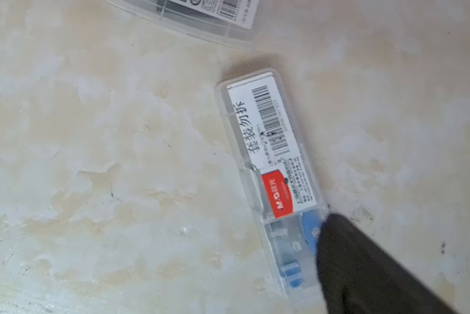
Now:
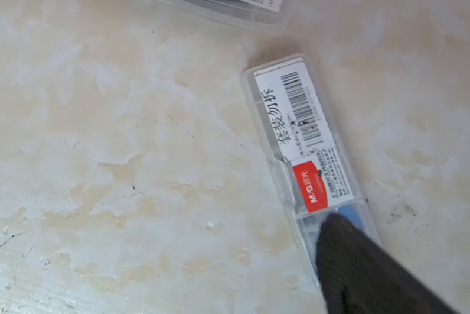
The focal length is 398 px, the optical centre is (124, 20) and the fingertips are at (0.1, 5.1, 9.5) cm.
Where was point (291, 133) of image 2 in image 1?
[260, 143]
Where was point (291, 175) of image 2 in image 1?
[260, 182]
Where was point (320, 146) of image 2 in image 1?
[286, 156]
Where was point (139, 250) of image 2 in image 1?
[117, 255]
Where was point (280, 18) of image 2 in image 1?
[252, 34]
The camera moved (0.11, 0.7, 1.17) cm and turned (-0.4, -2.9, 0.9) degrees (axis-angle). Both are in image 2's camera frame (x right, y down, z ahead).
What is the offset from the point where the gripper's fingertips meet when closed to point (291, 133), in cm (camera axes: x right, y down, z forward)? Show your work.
Same point in image 1: (260, 143)
Lens distortion: small
Without the rotation = (260, 143) rotated by (0.4, 2.9, -0.9) degrees = (285, 140)
Shift in y = 140 - 133 = 7 px, too small to triangulate
Depth by eye ~ 23.5 cm
Right of the camera ~ 9.9 cm
Down from the camera ~ 6.3 cm
Offset = (right, down, depth) - fingertips = (9.9, 6.3, 23.5) - (0.1, 5.1, 9.5) = (9.8, 1.2, 14.0) cm
Between the fingers? no
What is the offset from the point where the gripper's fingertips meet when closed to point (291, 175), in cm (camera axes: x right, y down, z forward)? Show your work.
Same point in image 1: (260, 182)
Lens distortion: small
Without the rotation = (260, 182) rotated by (0.4, 2.9, -0.9) degrees = (285, 179)
Shift in x = 285 - 291 = -6 px, too small to triangulate
Depth by eye ~ 23.2 cm
Right of the camera ~ 9.7 cm
Down from the camera ~ 8.5 cm
Offset = (right, down, depth) - fingertips = (9.7, 8.5, 23.2) - (0.1, 5.1, 9.5) = (9.6, 3.4, 13.7) cm
Between the fingers? no
